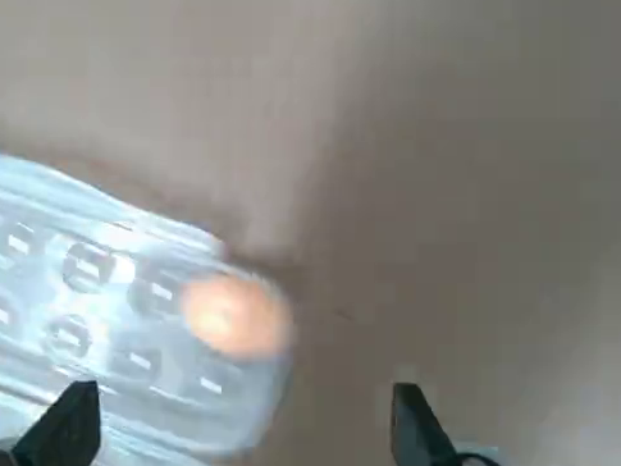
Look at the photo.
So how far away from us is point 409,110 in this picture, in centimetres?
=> roughly 29.1 centimeters
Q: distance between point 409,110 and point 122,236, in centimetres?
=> roughly 18.1 centimeters
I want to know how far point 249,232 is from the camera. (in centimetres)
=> roughly 29.4 centimeters
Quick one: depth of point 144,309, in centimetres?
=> roughly 29.3 centimeters
